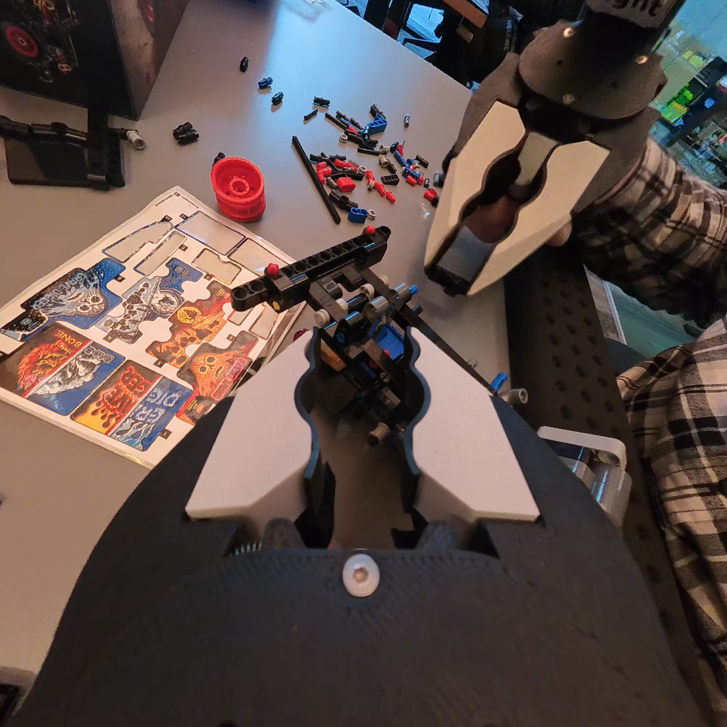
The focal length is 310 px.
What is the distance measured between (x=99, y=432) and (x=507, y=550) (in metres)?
0.153

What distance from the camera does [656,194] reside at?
0.778ft

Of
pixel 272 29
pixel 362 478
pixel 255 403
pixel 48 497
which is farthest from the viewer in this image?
pixel 272 29

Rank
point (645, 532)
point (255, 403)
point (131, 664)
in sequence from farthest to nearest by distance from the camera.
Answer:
1. point (645, 532)
2. point (255, 403)
3. point (131, 664)

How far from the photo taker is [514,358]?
0.791 ft

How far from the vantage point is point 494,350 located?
24.3 cm

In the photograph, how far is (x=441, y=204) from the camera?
0.566ft

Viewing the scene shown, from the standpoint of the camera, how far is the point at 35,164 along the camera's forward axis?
0.162 metres

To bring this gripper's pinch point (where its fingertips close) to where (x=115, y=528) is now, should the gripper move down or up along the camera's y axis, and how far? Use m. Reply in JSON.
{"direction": "down", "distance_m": 0.047}

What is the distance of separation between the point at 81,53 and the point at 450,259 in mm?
272

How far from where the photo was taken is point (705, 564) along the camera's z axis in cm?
17.3

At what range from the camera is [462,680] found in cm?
3.9

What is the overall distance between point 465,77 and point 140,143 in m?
1.722

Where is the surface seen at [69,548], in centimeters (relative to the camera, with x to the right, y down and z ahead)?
(-10.5, 6.6, 10.9)

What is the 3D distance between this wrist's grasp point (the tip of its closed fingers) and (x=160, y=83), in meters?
0.260

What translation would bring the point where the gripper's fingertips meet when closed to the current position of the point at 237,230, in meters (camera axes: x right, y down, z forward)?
(-0.081, -0.070, 0.045)

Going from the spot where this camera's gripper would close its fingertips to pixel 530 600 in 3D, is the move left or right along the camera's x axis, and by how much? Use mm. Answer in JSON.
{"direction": "right", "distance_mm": 25}

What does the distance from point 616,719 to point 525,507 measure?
3.0 centimetres

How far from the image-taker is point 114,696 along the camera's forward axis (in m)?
0.038

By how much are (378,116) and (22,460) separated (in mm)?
393

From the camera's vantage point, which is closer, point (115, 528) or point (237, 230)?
point (115, 528)

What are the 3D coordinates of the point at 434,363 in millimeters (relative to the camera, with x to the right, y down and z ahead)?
(25, 0, 108)

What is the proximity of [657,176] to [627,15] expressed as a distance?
0.119 meters

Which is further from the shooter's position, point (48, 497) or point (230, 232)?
point (230, 232)

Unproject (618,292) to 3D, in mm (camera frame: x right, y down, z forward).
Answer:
(1779, -494, 2124)

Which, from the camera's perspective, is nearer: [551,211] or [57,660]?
[57,660]

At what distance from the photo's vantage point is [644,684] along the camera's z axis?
41 mm
